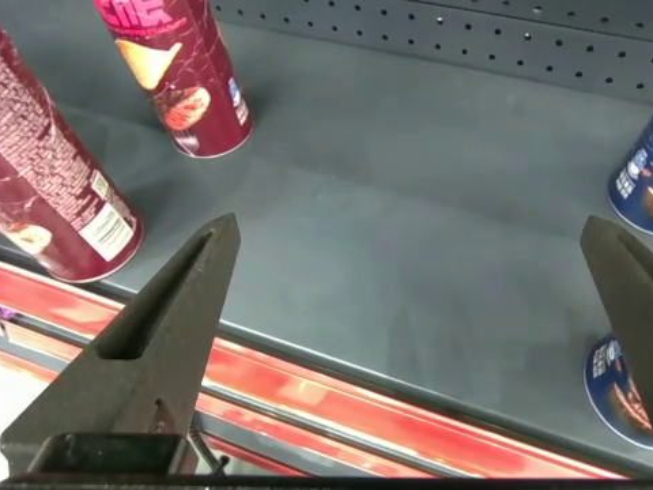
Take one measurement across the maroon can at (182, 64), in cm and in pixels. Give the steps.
Actual size ≈ 6.0 cm
Opposite edges: (142, 86), (223, 43)
Size in the image = sqrt((223 - 142)^2 + (86 - 43)^2) = 92 px
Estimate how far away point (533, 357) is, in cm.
25.7
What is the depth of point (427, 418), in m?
0.24
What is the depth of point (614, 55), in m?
0.35
